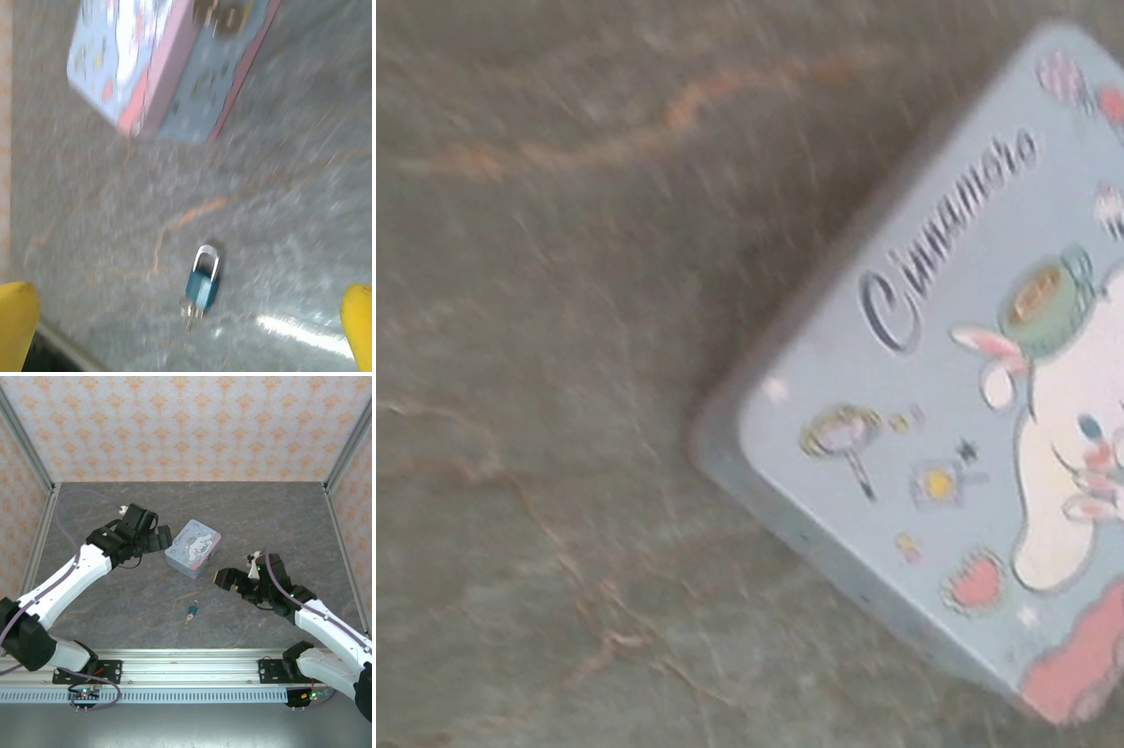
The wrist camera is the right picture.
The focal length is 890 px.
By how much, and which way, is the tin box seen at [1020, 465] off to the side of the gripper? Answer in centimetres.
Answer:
Right 8.1 centimetres
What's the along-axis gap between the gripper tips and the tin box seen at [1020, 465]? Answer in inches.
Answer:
5.2 inches
